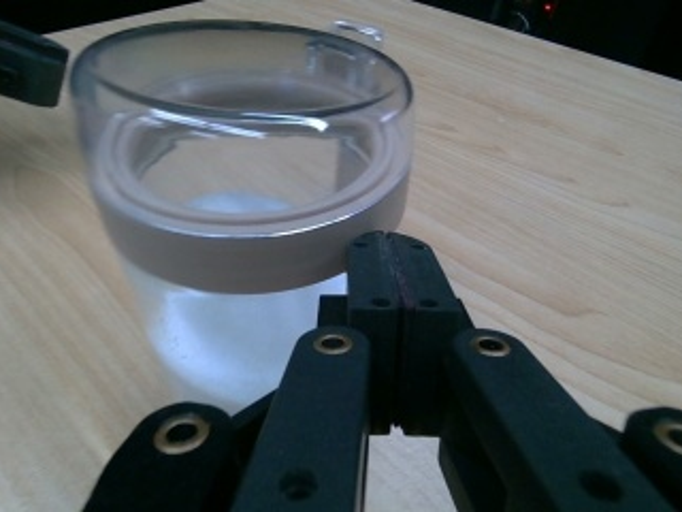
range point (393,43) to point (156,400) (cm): 38.4
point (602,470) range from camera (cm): 4.8
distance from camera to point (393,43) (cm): 43.2
